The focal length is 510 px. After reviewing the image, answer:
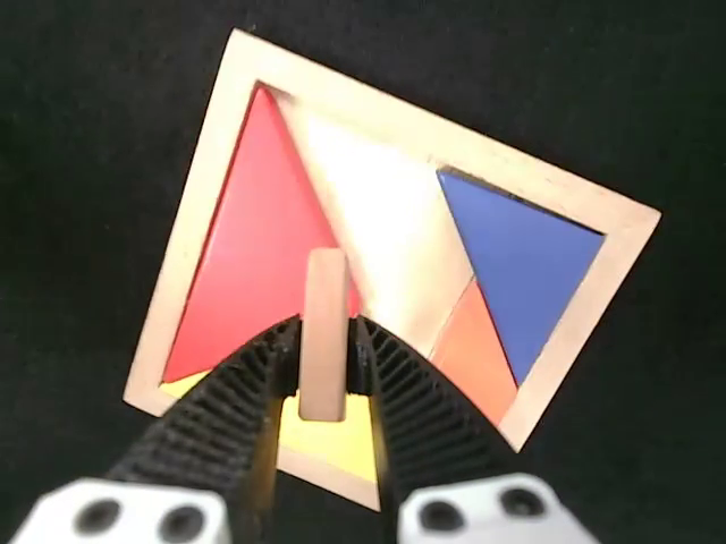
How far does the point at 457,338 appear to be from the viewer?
0.156 metres

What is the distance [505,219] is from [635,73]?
0.163 ft

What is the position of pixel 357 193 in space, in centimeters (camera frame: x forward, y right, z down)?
(15.1, 0.0, -2.1)

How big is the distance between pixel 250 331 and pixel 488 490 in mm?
100

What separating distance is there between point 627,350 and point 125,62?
170 millimetres

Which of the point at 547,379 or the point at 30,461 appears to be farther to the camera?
the point at 30,461

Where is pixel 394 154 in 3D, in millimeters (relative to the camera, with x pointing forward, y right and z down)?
(147, 11, -31)

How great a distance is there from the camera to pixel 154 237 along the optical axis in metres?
0.162

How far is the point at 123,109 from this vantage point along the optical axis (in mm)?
153

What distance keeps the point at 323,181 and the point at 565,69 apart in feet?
0.236

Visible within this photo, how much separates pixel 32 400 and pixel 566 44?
0.674ft

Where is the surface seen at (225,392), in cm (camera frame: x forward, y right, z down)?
(10.0, -2.5, 2.5)

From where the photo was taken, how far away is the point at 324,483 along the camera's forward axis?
0.177 meters

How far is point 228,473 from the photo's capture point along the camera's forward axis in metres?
0.082

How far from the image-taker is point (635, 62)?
0.135m

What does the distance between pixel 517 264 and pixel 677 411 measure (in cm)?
7.0

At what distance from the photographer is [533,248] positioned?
5.66 inches

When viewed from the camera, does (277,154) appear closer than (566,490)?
Yes

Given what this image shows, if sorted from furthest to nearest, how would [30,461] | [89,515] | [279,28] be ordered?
[30,461], [279,28], [89,515]

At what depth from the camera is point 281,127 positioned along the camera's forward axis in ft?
0.482

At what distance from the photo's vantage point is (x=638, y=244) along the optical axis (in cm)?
14.0

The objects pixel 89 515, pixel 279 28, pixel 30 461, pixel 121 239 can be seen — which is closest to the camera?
pixel 89 515

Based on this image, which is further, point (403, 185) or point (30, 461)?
point (30, 461)
